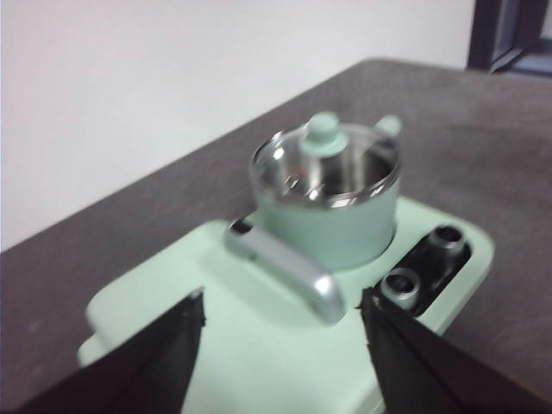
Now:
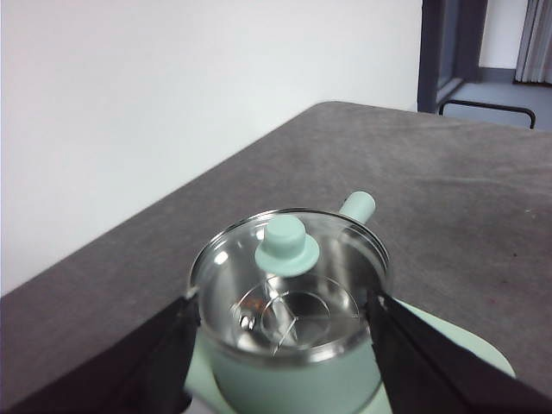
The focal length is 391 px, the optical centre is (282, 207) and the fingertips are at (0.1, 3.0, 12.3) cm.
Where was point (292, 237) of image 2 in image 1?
[328, 127]
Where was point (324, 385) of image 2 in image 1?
[341, 229]
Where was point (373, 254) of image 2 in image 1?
[389, 153]
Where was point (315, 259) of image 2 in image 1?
[343, 147]
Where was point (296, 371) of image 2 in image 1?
[321, 213]
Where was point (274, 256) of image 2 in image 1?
[314, 142]
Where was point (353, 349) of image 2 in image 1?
[362, 203]
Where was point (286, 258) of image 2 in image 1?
[322, 143]
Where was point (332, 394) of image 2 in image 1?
[347, 239]
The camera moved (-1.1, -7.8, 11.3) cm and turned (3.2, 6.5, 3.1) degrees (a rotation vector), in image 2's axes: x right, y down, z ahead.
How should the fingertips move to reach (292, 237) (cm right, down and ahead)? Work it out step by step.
Same point in image 1: (328, 127)
Lens distortion: small
Corrected for the turn = (328, 127) rotated by (-3.2, -6.5, -3.1) degrees = (279, 149)
Disparity in y = 149 - 237 = -88 px
Pixels from centre = 149 - 207 = -58 px
Depth = (focal length * move down - pixels from centre * move ahead) / disparity = (391 * (-7.8) - (-58) * 11.3) / (-88) = (-3049.8 - (-655.4)) / (-88) = -2394.4 / (-88) = 27.2 cm
Right of the camera = (x - centre x) * depth / focal length = (292 - 282) * 27.2 / 391 = 0.7 cm
Down from the camera = (y - centre y) * depth / focal length = (237 - 207) * 27.2 / 391 = 2.1 cm
From the fingertips = (right, down, depth) - fingertips = (0.7, 2.1, 27.2) - (0.1, 3.0, 12.3) = (0.6, -0.9, 14.9) cm
Would the fingertips close on that exact spot? no
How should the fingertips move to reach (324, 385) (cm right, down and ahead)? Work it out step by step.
Same point in image 1: (341, 229)
Lens distortion: small
Corrected for the turn = (341, 229) rotated by (-3.2, -6.5, -3.1) degrees = (298, 249)
Disparity in y = 249 - 385 = -136 px
Pixels from centre = 249 - 207 = 42 px
Depth = (focal length * move down - pixels from centre * move ahead) / disparity = (391 * (-7.8) - 42 * 11.3) / (-136) = (-3049.8 - 474.6) / (-136) = -3524.4 / (-136) = 25.9 cm
Right of the camera = (x - centre x) * depth / focal length = (324 - 282) * 25.9 / 391 = 2.8 cm
Down from the camera = (y - centre y) * depth / focal length = (385 - 207) * 25.9 / 391 = 11.8 cm
From the fingertips = (right, down, depth) - fingertips = (2.8, 11.8, 25.9) - (0.1, 3.0, 12.3) = (2.7, 8.8, 13.6) cm
Would the fingertips close on that exact spot? no
